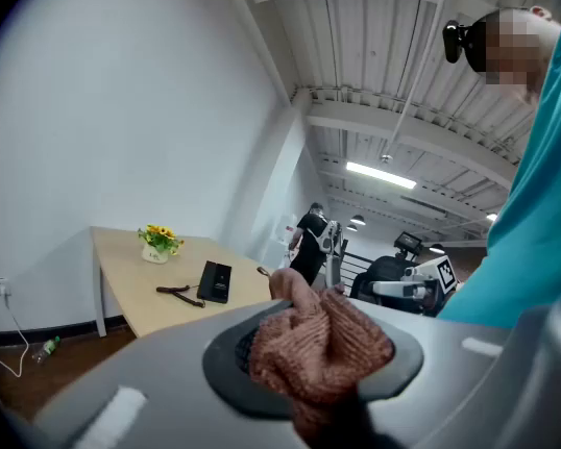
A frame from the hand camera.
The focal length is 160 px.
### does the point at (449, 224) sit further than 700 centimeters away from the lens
No.

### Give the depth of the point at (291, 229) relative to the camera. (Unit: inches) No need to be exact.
About 92 inches.

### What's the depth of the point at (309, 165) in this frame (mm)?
About 3144 millimeters.

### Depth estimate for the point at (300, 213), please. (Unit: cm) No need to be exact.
About 361 centimeters.

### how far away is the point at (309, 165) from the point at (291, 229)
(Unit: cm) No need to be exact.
About 162 centimeters.

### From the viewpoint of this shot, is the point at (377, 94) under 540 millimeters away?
No.

